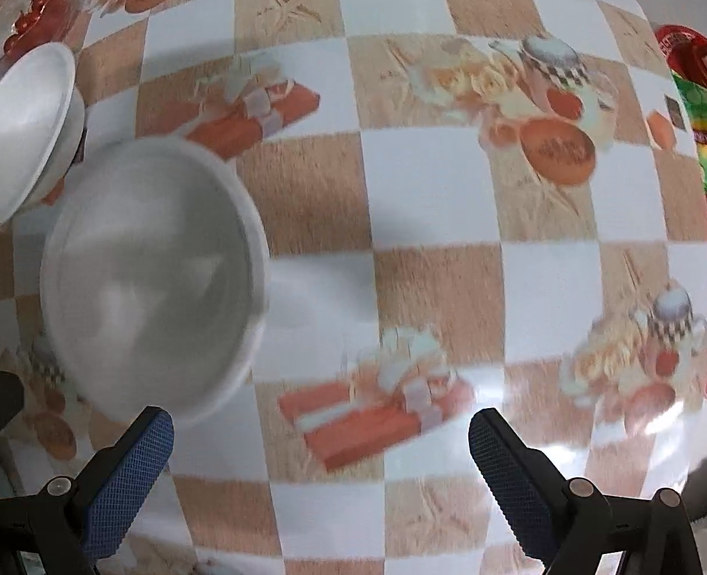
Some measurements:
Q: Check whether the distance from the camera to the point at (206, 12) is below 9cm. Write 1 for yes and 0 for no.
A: 0
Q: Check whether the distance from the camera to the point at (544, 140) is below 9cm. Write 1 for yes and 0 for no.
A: 0
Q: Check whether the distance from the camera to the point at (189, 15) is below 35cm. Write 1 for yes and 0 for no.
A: 1
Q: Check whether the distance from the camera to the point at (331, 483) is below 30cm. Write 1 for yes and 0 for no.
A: 1
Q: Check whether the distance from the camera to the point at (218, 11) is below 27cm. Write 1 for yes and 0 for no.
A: 1
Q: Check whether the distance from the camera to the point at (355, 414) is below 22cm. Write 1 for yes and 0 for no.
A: 1
